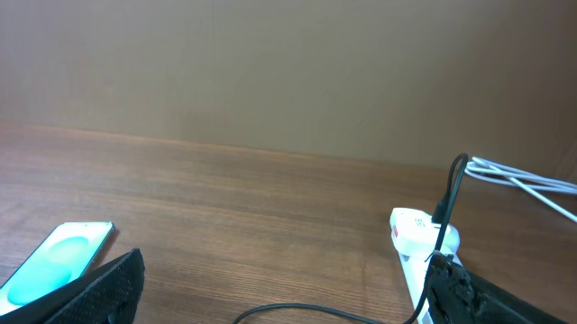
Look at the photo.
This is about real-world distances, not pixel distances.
> Report the point-to-point distance between the point at (377, 289) and the point at (511, 216). Round it.
31 cm.
> depth of the point at (288, 228)
Round it.
41 cm.
> Need the closer of the point at (511, 216) and the point at (495, 177) to the camera.
The point at (511, 216).
> From the camera's viewpoint, is the point at (420, 16) closer in than the point at (298, 259)? True or false?
False.
> How long would a straight line from the point at (298, 259) to the point at (420, 16) be? Round it.
46 cm.
> From the camera's point of view, is the point at (377, 289) or the point at (476, 55) farther away?
The point at (476, 55).
